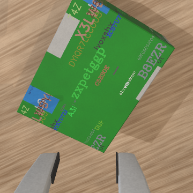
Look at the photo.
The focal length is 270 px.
* **the box located at (94, 72) observed depth:** 205 mm.
* **distance from the box located at (94, 72) to the point at (145, 61):** 38 mm.
* **the point at (48, 108) depth from viewpoint:** 219 mm.
* **the point at (145, 61) distance from viewpoint:** 200 mm.
* **the point at (117, 3) range from camera:** 227 mm.
* **depth reading for the point at (124, 38):** 194 mm.
